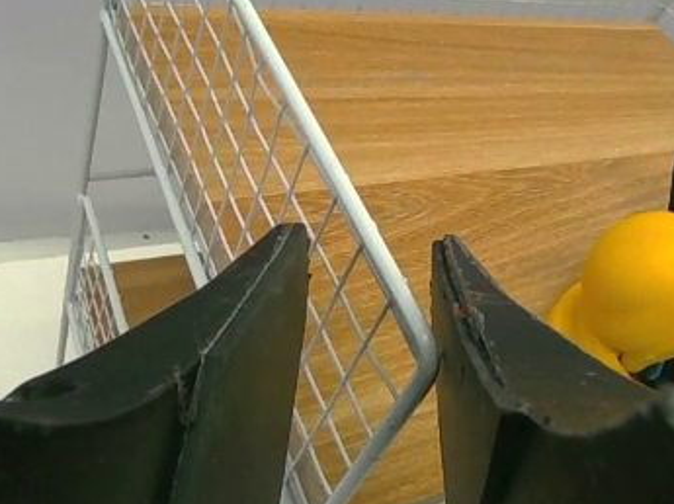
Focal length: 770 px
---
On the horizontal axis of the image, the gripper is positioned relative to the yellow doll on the left.
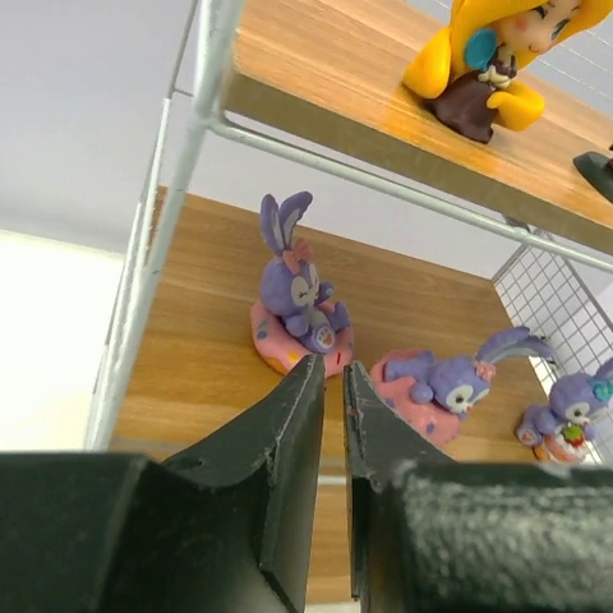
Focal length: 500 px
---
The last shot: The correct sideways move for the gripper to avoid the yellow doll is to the left.
